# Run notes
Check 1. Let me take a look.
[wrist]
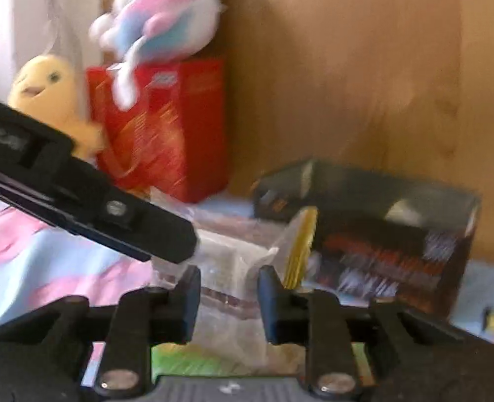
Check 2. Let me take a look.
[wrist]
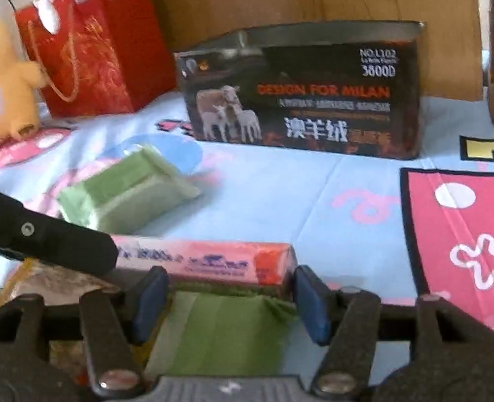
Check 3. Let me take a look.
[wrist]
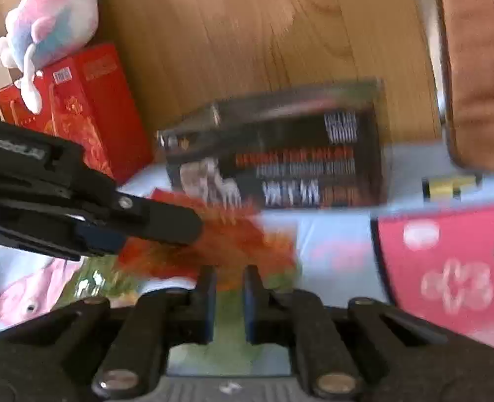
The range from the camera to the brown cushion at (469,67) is 33.1 centimetres.
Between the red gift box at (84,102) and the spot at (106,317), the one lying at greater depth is the red gift box at (84,102).
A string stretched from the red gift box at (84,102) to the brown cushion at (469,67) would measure 46.6 centimetres.
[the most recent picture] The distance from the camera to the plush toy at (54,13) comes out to 37.2 centimetres.
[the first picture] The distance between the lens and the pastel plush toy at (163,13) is 38.7 centimetres.
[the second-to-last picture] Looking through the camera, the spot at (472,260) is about 15.1 centimetres away.
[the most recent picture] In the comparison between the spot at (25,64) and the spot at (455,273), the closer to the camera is the spot at (455,273).
